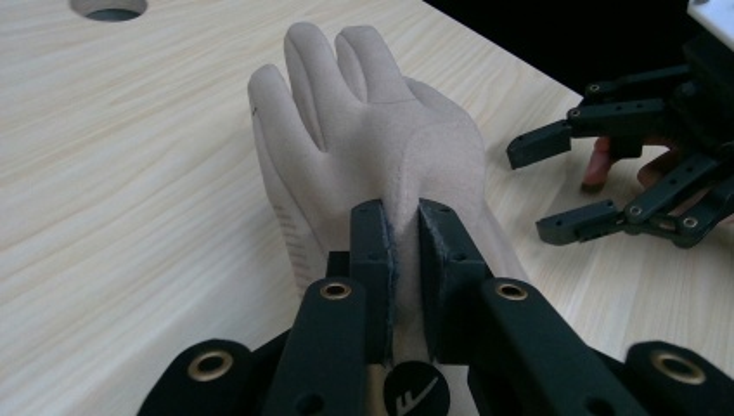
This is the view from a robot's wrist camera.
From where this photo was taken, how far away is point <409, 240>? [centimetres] 9.7cm
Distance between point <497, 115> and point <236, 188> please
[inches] 8.5in
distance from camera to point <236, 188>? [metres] 0.212m
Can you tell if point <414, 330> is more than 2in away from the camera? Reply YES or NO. YES
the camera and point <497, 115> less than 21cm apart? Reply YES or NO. NO
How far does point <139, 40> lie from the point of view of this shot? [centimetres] 26.1cm
